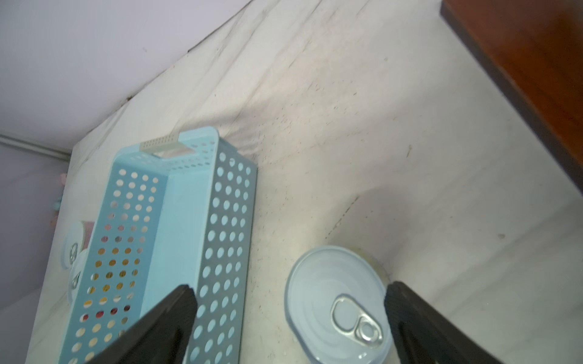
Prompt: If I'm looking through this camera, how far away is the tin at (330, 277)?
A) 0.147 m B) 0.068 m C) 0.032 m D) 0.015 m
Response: A) 0.147 m

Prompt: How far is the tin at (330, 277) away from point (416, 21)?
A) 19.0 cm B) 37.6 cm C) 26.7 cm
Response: C) 26.7 cm

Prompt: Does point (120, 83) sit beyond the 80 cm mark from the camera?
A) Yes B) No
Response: B) No

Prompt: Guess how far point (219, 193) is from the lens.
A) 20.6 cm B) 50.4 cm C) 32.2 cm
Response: A) 20.6 cm

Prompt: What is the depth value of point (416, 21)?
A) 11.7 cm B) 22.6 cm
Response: B) 22.6 cm

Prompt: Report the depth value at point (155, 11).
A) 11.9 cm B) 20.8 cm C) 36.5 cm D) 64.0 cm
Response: C) 36.5 cm

